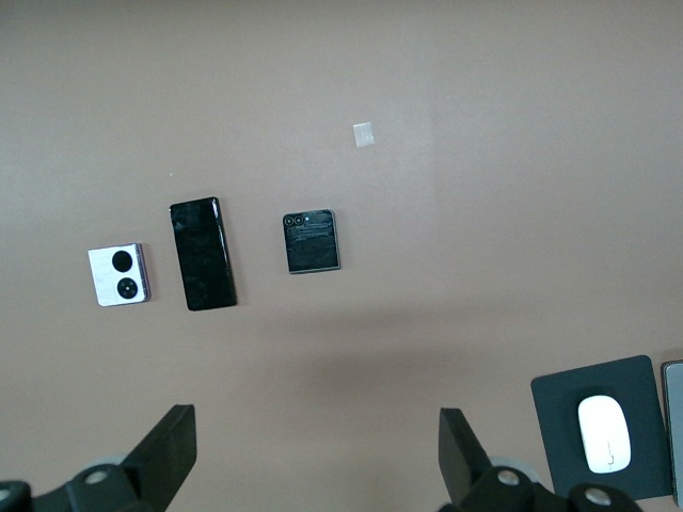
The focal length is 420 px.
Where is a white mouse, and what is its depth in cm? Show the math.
Pixel: (605, 437)
Edge pixels: (597, 396), (612, 471)
Size in pixels = sqrt((612 - 597)^2 + (471 - 396)^2) = 76 px
Actual size ≈ 10.4 cm
Distance = focal length * actual size / size in pixels = 420 * 10.4 / 76 = 57.5 cm
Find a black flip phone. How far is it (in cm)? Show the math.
Pixel: (195, 219)
Edge pixels: (193, 201), (213, 307)
Size in pixels = sqrt((213 - 193)^2 + (307 - 201)^2) = 108 px
Actual size ≈ 15.3 cm
Distance = focal length * actual size / size in pixels = 420 * 15.3 / 108 = 59.5 cm
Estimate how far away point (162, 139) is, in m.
0.579
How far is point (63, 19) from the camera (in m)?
0.569
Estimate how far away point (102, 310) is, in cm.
62.2
